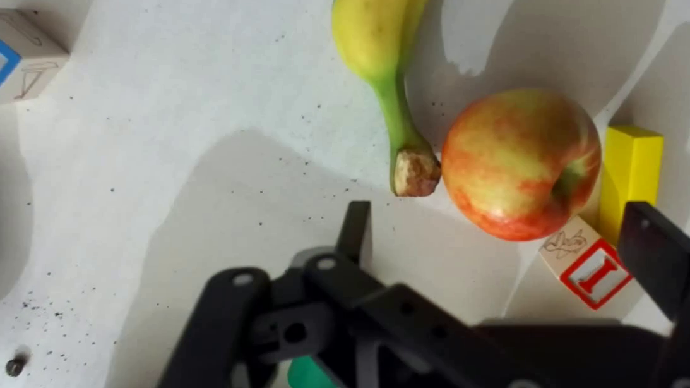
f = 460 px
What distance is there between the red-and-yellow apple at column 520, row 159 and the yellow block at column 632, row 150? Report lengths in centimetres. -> Roughly 7.6 centimetres
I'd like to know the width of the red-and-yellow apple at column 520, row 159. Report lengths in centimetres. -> Roughly 6.7 centimetres
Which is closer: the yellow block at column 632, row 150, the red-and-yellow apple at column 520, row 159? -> The red-and-yellow apple
